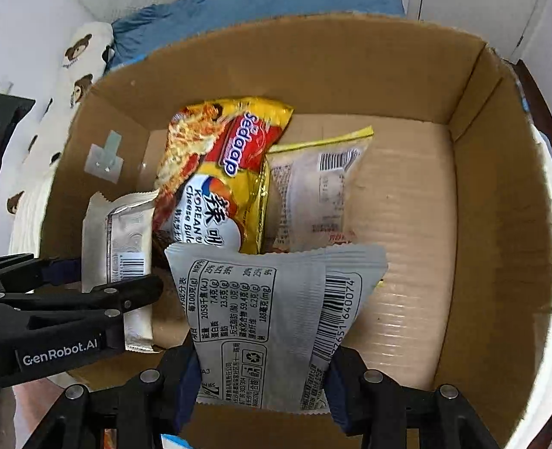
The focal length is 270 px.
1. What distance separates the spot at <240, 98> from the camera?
~22.4 cm
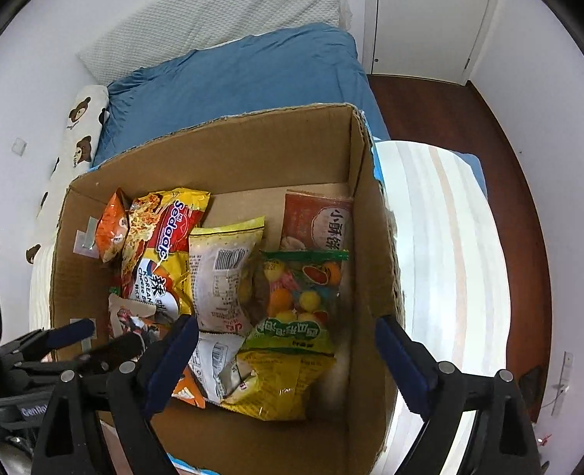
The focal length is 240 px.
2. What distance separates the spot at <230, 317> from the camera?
~19.1 cm
